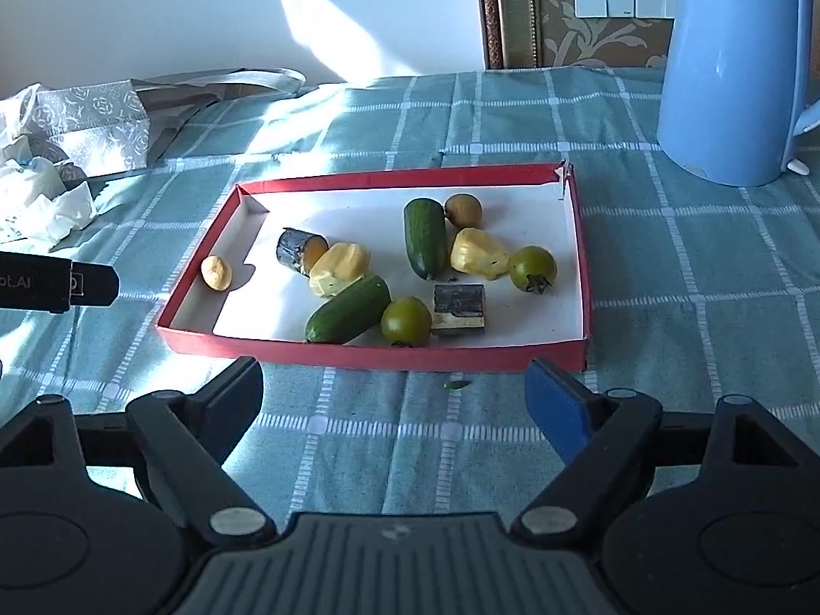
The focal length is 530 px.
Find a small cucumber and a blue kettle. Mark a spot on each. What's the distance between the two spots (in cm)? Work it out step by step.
Small cucumber: pixel (357, 308), depth: about 35.6 cm
Blue kettle: pixel (732, 110), depth: about 40.0 cm
Offset in the image plane: about 36.8 cm
Depth offset = 40.0 - 35.6 = 4.4 cm
Straight-line distance = sqrt(offset in the image plane^2 + depth offset^2) = sqrt(36.8^2 + 4.4^2) = 37.1 cm
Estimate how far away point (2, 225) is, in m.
0.551
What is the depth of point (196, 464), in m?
0.068
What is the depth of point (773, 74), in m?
0.363
